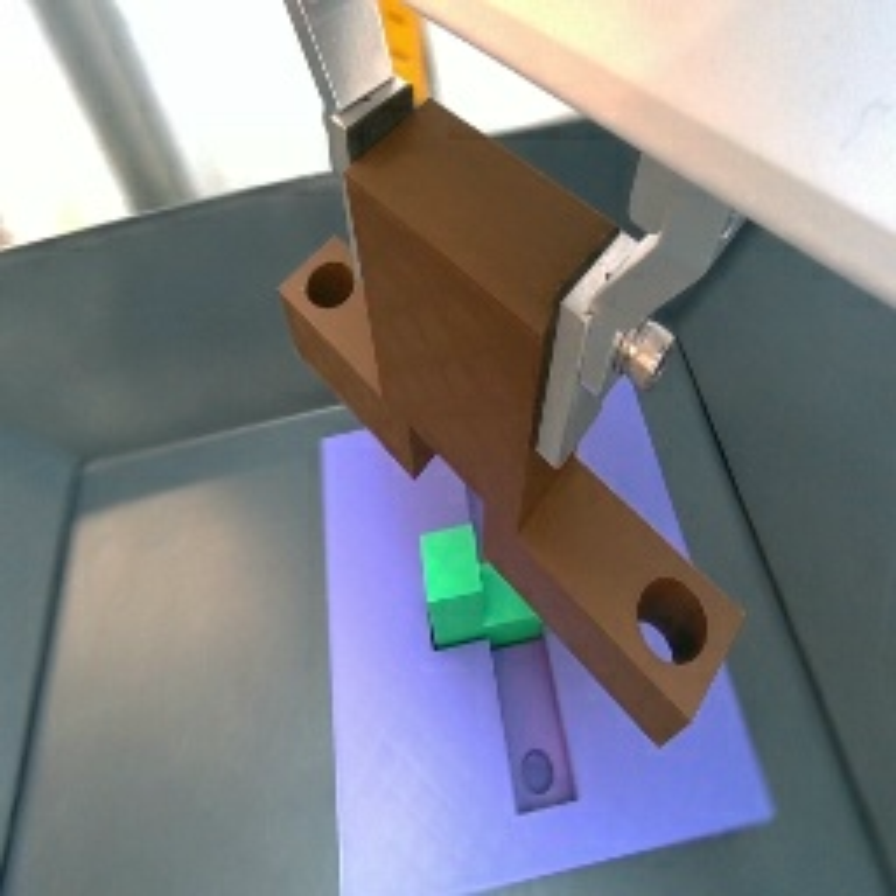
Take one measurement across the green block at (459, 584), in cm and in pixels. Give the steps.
Real size ≈ 3.0 cm
Edge pixels: (424, 590), (479, 582)
Apparent size = √((479 − 424)² + (590 − 582)²) = 56 px
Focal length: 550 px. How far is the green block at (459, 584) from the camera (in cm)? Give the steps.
Distance = focal length × real size / apparent size = 550 × 3.0 / 56 = 29.5 cm
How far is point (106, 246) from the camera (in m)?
0.37
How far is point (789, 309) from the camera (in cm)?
39.4
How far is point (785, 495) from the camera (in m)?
0.38
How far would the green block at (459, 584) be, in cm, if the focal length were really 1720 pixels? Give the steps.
Distance = focal length × real size / apparent size = 1720 × 3.0 / 56 = 92.1 cm
